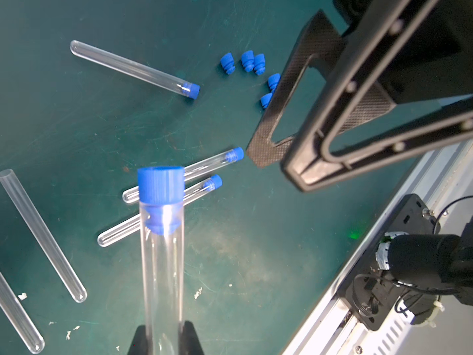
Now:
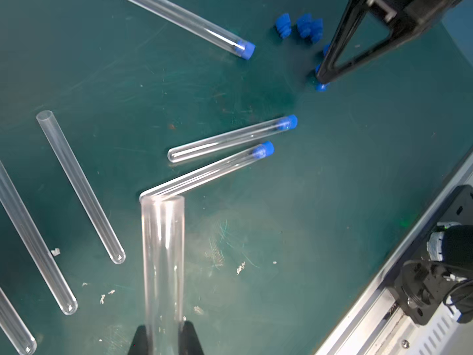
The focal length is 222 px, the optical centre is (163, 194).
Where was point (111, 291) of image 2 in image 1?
[76, 327]
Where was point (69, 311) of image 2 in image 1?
[36, 350]
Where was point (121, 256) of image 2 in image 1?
[83, 295]
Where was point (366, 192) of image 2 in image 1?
[316, 210]
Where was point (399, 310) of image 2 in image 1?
[353, 318]
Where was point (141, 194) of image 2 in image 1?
[99, 235]
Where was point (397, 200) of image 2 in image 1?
[347, 214]
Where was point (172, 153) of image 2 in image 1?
[127, 195]
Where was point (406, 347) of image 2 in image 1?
[359, 352]
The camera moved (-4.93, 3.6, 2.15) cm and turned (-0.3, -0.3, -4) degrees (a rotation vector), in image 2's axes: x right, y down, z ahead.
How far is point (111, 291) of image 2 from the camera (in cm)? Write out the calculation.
In image 1: (76, 327)
Lens distortion: small, but non-square pixels can throw off triangulation
Depth: about 21.0 cm
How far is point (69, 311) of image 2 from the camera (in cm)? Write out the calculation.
In image 1: (36, 350)
Lens distortion: small, but non-square pixels can throw off triangulation
Depth: about 20.0 cm
